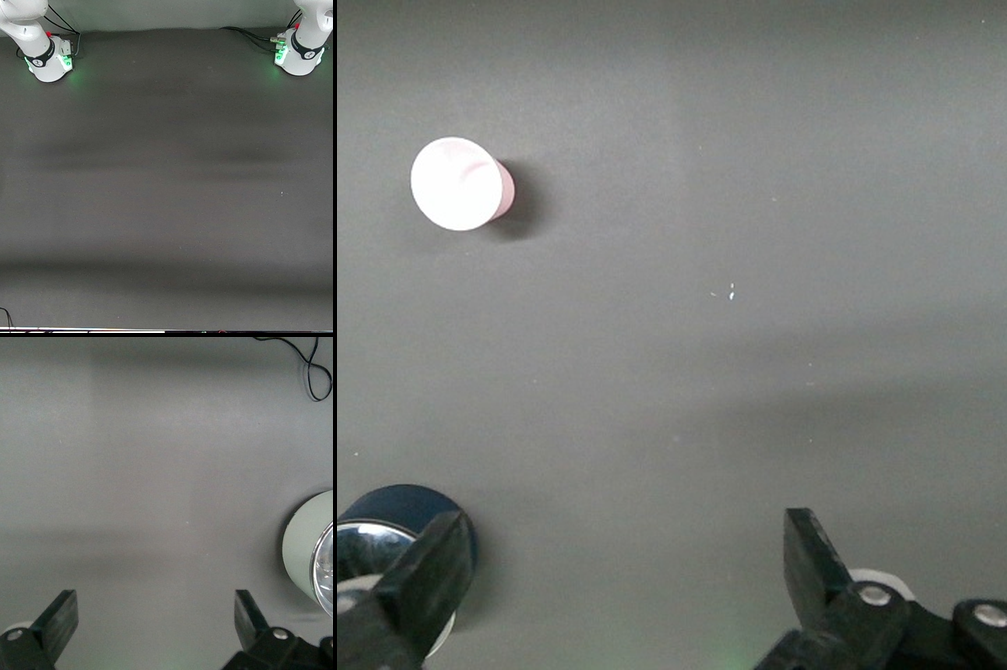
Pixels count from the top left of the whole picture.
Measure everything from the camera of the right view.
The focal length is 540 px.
**Estimate depth: the dark blue container seen at <379, 544>.
A: 524 mm B: 1007 mm**
A

**Using depth, how far is the dark blue container seen at <379, 544> from pixel <342, 165>?
A: 1655 mm B: 179 mm C: 376 mm D: 789 mm**
C

**So how far away from us is pixel <608, 476> in this picture?
A: 598 mm B: 342 mm**
A

**Length of the straight line joining pixel <608, 476> and pixel <522, 275>?
A: 368 mm B: 238 mm**
B

